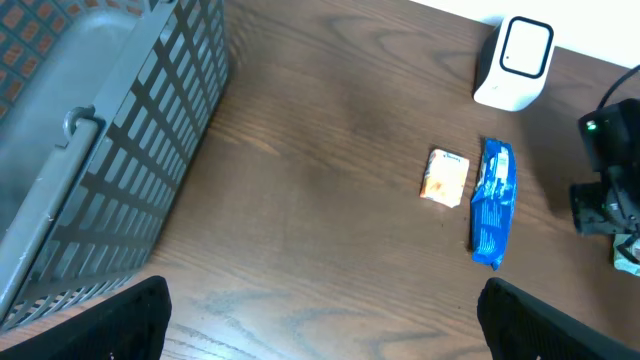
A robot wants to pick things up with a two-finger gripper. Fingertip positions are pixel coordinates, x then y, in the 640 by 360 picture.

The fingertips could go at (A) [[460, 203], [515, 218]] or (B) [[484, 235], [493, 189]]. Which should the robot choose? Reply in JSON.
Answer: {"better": "A", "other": "too_narrow"}

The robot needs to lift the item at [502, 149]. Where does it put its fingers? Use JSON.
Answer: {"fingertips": [[462, 192], [516, 214]]}

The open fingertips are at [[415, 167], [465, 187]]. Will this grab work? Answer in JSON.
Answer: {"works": true}

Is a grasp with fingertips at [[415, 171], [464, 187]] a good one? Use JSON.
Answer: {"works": true}

